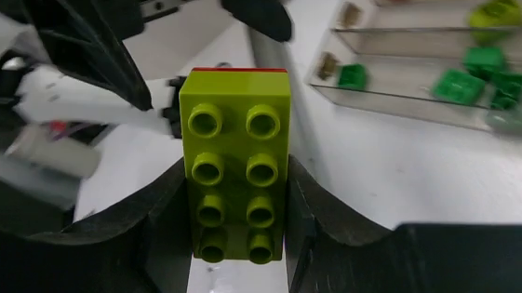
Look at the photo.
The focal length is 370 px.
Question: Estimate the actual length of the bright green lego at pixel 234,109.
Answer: It's 2.5 inches long.

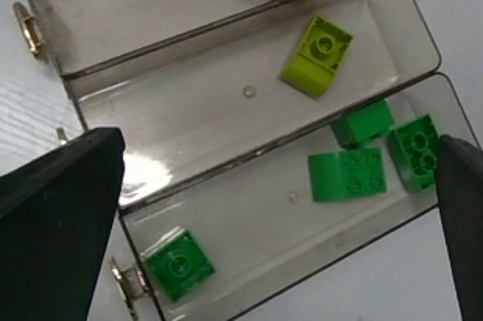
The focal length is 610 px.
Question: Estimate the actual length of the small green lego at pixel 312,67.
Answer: It's 2.0 inches long.

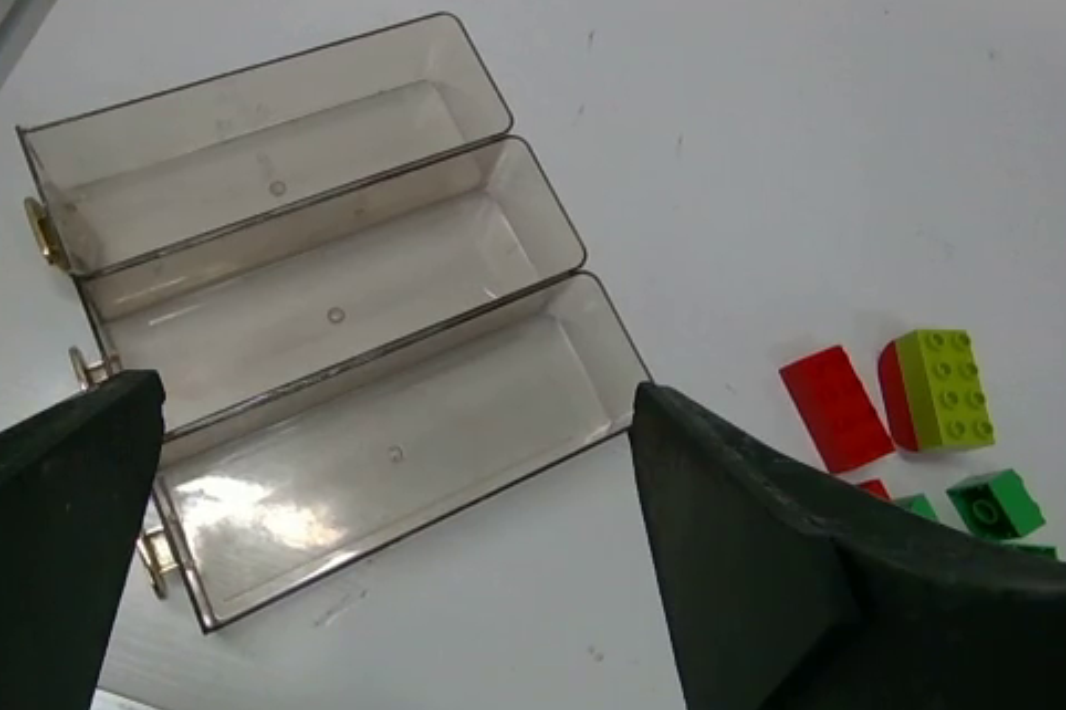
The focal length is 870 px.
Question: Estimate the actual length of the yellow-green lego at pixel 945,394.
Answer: It's 2.5 inches long.

